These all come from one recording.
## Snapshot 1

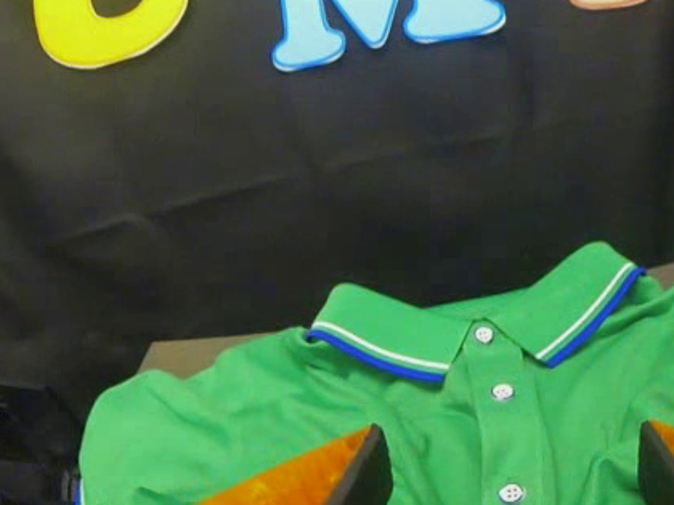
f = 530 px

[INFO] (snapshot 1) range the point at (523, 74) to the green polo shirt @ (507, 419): 68.0 centimetres.
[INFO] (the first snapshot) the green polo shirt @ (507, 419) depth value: 18.9 centimetres.
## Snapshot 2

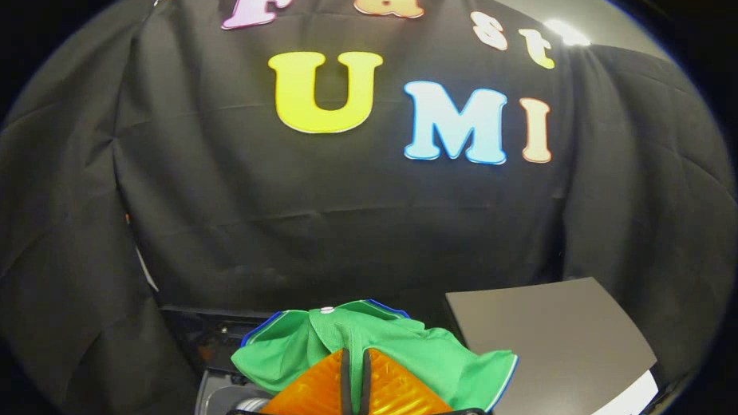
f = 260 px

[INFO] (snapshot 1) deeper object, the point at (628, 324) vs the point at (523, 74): The point at (523, 74).
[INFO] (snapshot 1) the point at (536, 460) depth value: 16.7 centimetres.
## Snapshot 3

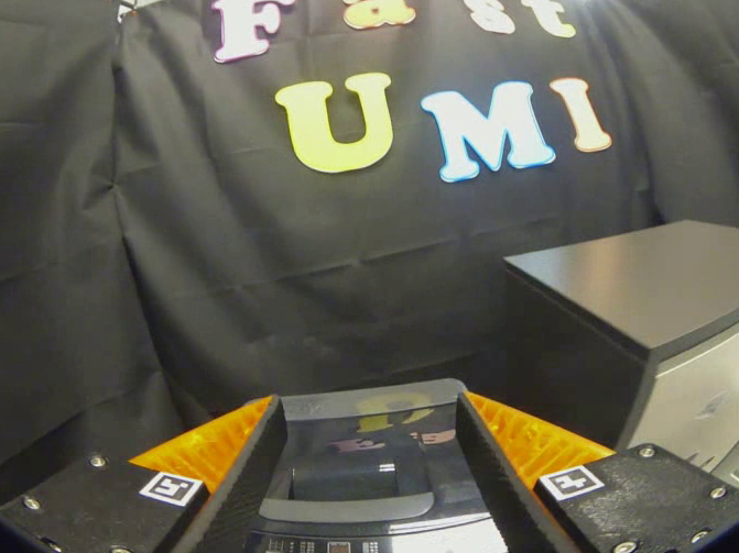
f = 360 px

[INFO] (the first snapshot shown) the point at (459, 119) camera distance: 74.3 centimetres.
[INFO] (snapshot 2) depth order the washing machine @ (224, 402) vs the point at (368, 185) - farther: The point at (368, 185).
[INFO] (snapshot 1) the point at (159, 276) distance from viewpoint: 83.3 centimetres.
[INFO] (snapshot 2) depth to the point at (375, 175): 77.5 centimetres.
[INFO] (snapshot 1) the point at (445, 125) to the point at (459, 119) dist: 2.5 centimetres.
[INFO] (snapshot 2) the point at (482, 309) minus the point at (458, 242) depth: -55.4 centimetres.
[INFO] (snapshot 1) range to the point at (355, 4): 69.4 centimetres.
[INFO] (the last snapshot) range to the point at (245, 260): 86.0 centimetres.
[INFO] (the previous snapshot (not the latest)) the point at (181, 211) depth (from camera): 59.3 centimetres.
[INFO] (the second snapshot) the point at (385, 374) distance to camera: 9.7 centimetres.
